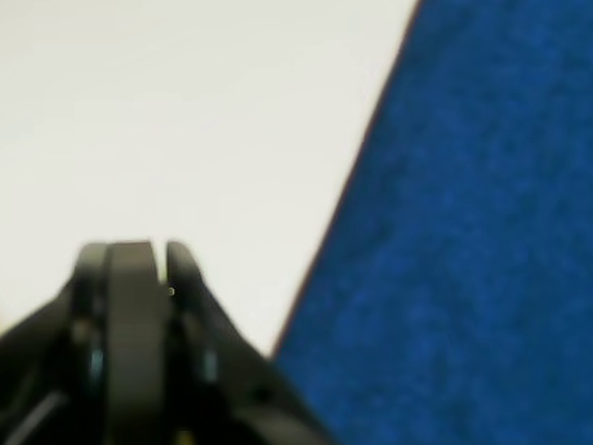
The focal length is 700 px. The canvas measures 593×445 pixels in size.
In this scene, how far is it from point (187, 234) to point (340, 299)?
0.134ft

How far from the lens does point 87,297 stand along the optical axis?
0.336ft

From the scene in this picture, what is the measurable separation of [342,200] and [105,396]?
0.105 m

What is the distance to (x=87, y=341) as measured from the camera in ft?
0.302

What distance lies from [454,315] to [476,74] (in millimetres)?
66

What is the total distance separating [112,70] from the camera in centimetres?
18.7

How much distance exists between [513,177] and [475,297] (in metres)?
0.034

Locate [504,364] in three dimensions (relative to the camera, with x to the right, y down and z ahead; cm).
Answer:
(4.8, 3.5, 18.0)

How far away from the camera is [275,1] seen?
0.667 ft

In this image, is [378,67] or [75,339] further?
[378,67]

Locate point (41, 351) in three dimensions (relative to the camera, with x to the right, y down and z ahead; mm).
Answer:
(-34, 17, 88)

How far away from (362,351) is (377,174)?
4.6cm

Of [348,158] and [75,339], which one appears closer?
[75,339]

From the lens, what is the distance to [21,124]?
0.578 ft

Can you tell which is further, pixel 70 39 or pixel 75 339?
pixel 70 39

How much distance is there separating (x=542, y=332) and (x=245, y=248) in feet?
0.242

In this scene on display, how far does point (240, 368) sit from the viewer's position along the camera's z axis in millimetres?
90

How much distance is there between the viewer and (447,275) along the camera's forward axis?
0.607 ft

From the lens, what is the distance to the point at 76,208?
0.562 ft

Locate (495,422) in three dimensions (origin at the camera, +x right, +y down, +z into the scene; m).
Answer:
(0.046, 0.047, 0.175)

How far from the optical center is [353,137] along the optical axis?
0.193 m
